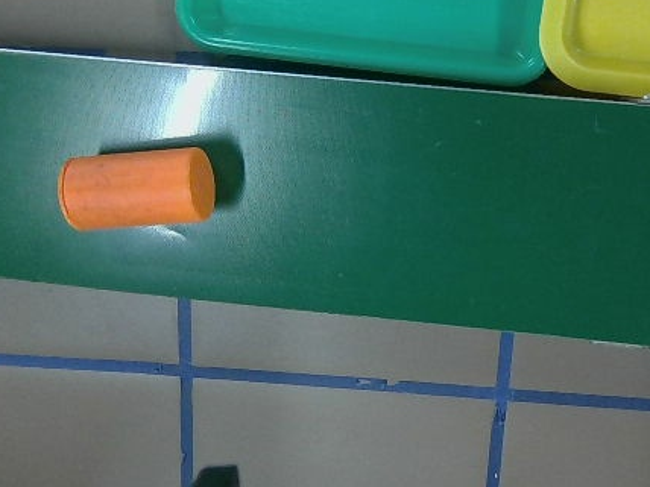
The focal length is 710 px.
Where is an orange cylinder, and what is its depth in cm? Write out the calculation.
Location: (160, 185)
Endpoints: (58, 195), (212, 183)
Span in pixels = sqrt((212 - 58)^2 + (195 - 183)^2) = 154 px
True span: about 9.2 cm
Distance = focal length * true span / span in pixels = 710 * 9.2 / 154 = 42.4 cm
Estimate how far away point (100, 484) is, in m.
0.580
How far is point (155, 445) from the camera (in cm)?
56.8
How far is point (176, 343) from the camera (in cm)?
54.7
